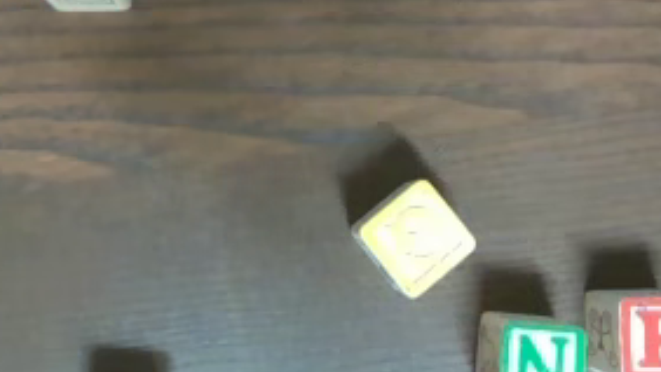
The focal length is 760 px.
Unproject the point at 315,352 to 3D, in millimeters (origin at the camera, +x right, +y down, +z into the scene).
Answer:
(-6, 62, 289)

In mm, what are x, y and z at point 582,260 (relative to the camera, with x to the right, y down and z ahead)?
(97, 29, 299)

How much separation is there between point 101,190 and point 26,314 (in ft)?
0.174

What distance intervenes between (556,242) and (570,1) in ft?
0.315

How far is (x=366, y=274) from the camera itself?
292 millimetres

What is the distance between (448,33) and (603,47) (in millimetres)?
62

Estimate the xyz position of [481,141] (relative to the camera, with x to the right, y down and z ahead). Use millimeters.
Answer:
(58, -18, 298)

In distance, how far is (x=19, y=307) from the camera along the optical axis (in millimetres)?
281

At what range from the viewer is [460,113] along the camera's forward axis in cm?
29.7

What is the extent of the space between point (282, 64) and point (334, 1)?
3.2cm

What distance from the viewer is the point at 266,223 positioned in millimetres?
290

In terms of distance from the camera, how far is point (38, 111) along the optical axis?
28.4cm

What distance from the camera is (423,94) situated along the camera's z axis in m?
0.296

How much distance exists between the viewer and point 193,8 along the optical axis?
0.291 m

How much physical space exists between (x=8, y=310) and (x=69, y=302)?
22mm

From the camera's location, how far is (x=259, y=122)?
11.45 inches

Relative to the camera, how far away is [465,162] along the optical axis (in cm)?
29.7

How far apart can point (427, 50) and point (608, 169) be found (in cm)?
8.5
